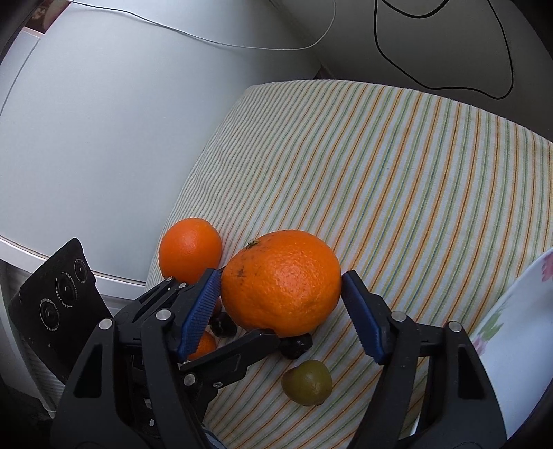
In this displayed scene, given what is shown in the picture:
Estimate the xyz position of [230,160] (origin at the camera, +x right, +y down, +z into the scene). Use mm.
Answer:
(-57, -70, 246)

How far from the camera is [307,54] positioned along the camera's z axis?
351 millimetres

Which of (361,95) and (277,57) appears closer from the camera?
(361,95)

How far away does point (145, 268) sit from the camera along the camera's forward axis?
324 mm

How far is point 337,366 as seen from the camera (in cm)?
10.4

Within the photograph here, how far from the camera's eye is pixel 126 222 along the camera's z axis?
0.276 meters

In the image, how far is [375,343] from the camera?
6.4cm

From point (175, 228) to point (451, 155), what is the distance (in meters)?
0.227

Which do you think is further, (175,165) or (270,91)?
(175,165)

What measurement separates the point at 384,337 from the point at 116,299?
0.424 m

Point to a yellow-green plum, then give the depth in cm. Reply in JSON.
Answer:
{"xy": [307, 382], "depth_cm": 9.6}

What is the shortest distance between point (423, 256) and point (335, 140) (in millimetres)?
110

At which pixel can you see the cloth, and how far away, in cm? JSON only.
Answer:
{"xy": [397, 173], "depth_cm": 12.0}

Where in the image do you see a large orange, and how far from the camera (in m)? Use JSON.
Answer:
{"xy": [282, 283], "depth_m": 0.094}

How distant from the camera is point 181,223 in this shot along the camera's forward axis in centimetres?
18.6

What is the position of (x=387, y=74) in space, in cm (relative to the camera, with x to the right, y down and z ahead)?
(20.9, -27.5, 29.6)

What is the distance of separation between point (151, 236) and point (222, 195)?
18.0 cm

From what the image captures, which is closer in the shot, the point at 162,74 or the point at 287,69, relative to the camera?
the point at 162,74

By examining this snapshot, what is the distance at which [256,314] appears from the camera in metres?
0.094

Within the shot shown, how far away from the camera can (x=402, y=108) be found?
5.04 inches

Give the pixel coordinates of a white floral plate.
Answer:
(518,345)
